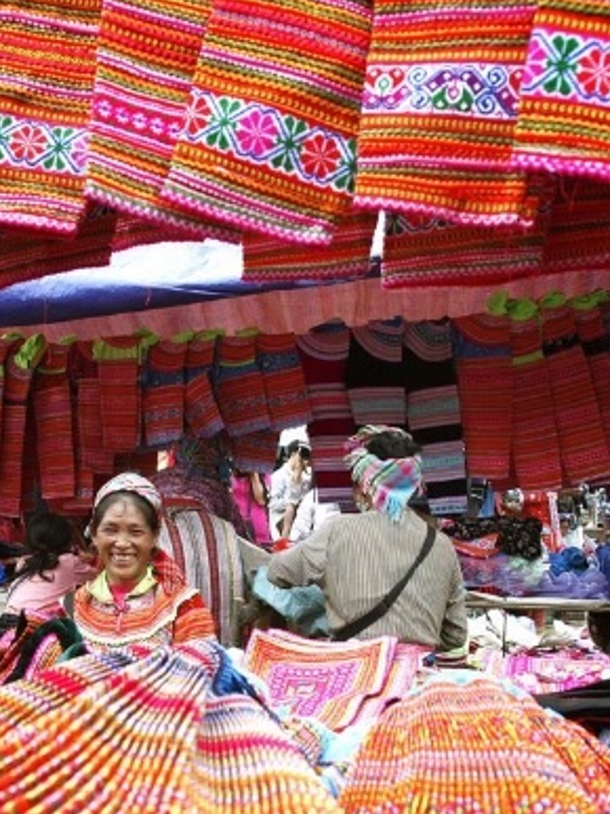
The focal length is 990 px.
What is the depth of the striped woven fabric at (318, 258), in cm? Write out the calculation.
Edges: (242, 257), (373, 242)
Real size ≈ 22.6 cm
Size in the image = √((373 − 242)² + (257 − 242)²) = 132 px
Distance from the camera = focal length × real size ÷ size in the image = 990 × 22.6 ÷ 132 = 169.5 cm
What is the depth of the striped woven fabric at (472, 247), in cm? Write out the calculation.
Edges: (382, 250), (543, 250)
Real size ≈ 25.0 cm
Size in the image = 543 − 382 = 161 px
Distance from the camera = focal length × real size ÷ size in the image = 990 × 25.0 ÷ 161 = 153.7 cm
